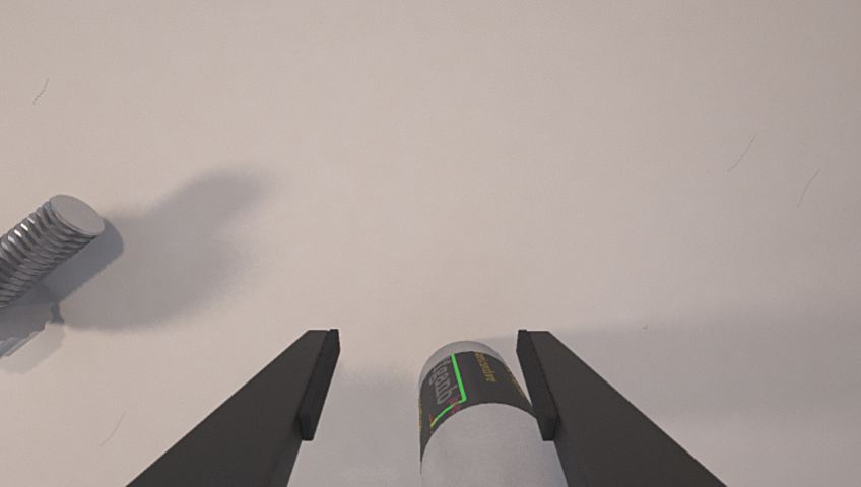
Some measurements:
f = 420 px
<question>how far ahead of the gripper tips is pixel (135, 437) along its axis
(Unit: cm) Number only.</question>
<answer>4.9</answer>
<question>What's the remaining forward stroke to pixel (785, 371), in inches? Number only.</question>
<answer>2.7</answer>
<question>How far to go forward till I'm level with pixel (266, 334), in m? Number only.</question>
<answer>0.067</answer>
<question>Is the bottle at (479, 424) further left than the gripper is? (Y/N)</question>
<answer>N</answer>
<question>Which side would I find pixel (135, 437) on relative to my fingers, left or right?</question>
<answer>left</answer>
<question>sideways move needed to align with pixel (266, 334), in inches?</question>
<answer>left by 2.9</answer>
